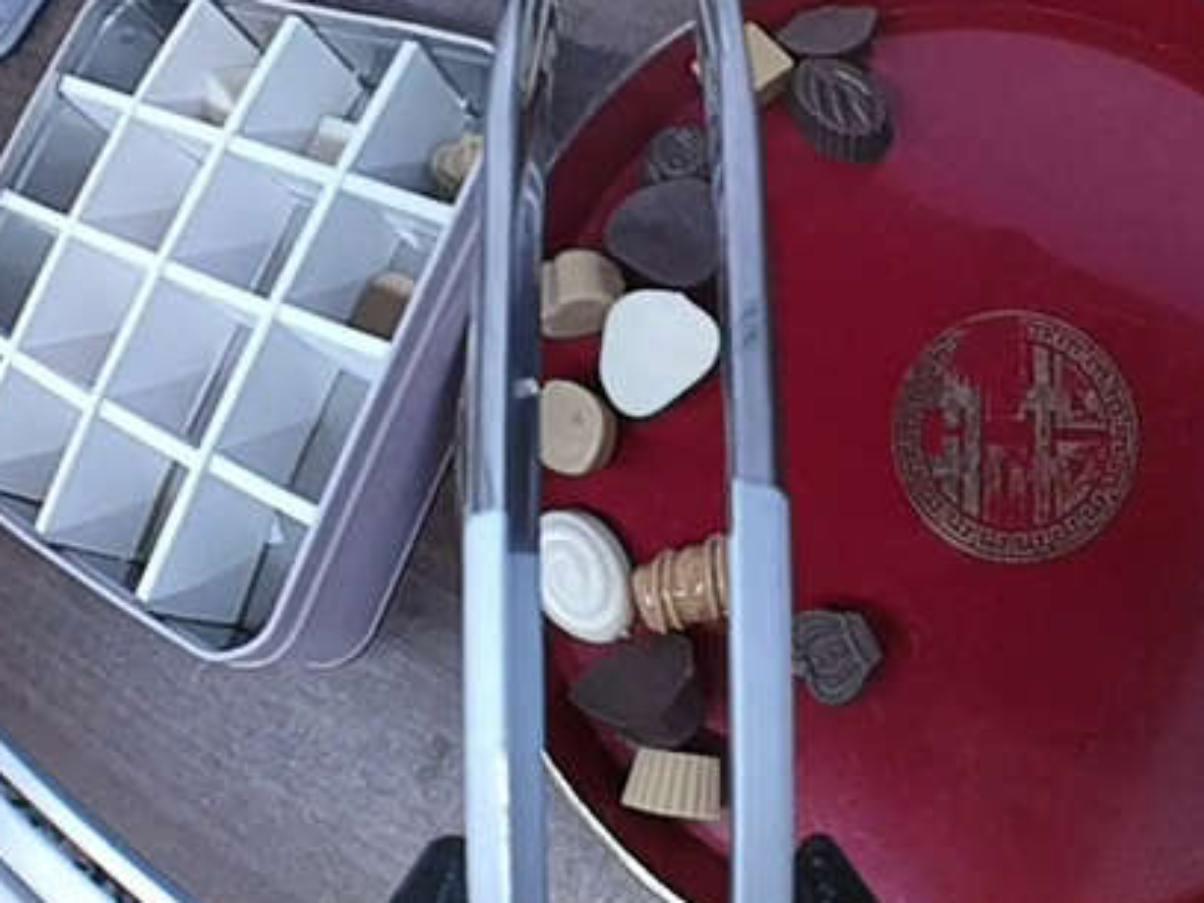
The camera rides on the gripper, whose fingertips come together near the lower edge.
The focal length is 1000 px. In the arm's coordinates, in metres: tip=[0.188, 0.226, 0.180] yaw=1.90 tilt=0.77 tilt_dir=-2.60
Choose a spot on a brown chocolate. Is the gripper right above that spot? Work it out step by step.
Brown chocolate: at (842, 107)
Going straight down, the gripper lands at: (632, 879)
Error right in the image ≈ 0.034 m
Error up in the image ≈ 0.177 m
Image right, in the arm's axes = (cos(yaw), sin(yaw)) = (cos(1.90), sin(1.90)) = (-0.323, 0.946)
Image up, in the arm's axes = (-sin(yaw), cos(yaw)) = (-0.946, -0.323)
Move = error right × image right + error up × image up = 0.034 × (-0.323, 0.946) + 0.177 × (-0.946, -0.323) = (-0.178, -0.025) m
New position = tip + move = (0.188, 0.226) + (-0.178, -0.025) = (0.010, 0.201) m
Distance to move = √((-0.178)² + (-0.025)²) = 0.180 m
Lined up (within 0.02 m)? 0.180 ≥ 0.02, so no
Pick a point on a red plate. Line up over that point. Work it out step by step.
Red plate: at (1143, 388)
Going straight down, the gripper lands at: (632, 879)
Error right in the image ≈ 0.113 m
Error up in the image ≈ 0.092 m
Image right, in the arm's axes = (cos(yaw), sin(yaw)) = (cos(1.90), sin(1.90)) = (-0.323, 0.946)
Image up, in the arm's axes = (-sin(yaw), cos(yaw)) = (-0.946, -0.323)
Move = error right × image right + error up × image up = 0.113 × (-0.323, 0.946) + 0.092 × (-0.946, -0.323) = (-0.124, 0.077) m
New position = tip + move = (0.188, 0.226) + (-0.124, 0.077) = (0.064, 0.303) m
Distance to move = √((-0.124)² + 0.077²) = 0.146 m
Already lined up (within 0.02 m)? 0.146 ≥ 0.02, so no
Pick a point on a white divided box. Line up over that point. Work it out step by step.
White divided box: at (184, 364)
Going straight down, the gripper lands at: (632, 879)
Error right in the image ≈ -0.173 m
Error up in the image ≈ 0.115 m
Image right, in the arm's axes = (cos(yaw), sin(yaw)) = (cos(1.90), sin(1.90)) = (-0.323, 0.946)
Image up, in the arm's axes = (-sin(yaw), cos(yaw)) = (-0.946, -0.323)
Move = error right × image right + error up × image up = -0.173 × (-0.323, 0.946) + 0.115 × (-0.946, -0.323) = (-0.053, -0.201) m
New position = tip + move = (0.188, 0.226) + (-0.053, -0.201) = (0.135, 0.025) m
Distance to move = √((-0.053)² + (-0.201)²) = 0.208 m
Already lined up (within 0.02 m)? 0.208 ≥ 0.02, so no
